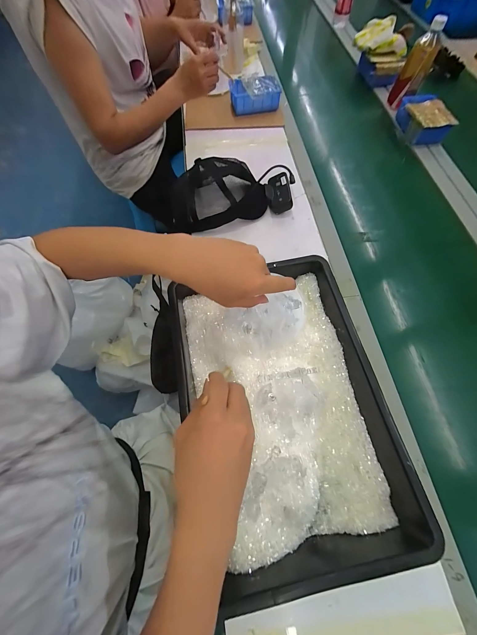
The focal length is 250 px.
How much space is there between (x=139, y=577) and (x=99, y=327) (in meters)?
0.697

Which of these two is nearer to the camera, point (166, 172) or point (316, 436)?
point (316, 436)

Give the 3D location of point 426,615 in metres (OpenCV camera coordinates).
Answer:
(0.242, 0.384, 0.315)

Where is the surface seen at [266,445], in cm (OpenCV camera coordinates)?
(3.9, 18.2, 34.7)

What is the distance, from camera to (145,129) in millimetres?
655

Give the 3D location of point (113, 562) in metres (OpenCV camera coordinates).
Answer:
(-0.133, 0.261, 0.261)

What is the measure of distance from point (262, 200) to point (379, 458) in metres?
0.540

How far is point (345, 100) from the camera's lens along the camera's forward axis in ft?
2.976

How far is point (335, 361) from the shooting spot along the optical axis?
39.1 cm

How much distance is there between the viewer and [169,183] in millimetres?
872

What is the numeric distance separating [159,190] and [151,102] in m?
0.284

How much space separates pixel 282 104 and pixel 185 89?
1.064ft

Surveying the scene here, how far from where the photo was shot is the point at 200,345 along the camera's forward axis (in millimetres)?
410

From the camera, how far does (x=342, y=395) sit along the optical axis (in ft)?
1.247

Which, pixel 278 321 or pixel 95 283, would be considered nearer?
pixel 278 321

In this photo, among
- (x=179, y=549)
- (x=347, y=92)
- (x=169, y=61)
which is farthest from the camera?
(x=169, y=61)

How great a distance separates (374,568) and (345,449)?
126 mm

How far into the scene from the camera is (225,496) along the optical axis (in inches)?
8.90

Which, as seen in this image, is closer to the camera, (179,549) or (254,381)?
(179,549)

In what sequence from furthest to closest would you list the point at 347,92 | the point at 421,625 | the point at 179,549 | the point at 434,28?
1. the point at 347,92
2. the point at 434,28
3. the point at 421,625
4. the point at 179,549

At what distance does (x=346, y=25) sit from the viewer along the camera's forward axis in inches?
39.24

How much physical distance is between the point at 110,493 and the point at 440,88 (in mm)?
1490

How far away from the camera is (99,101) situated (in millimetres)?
652
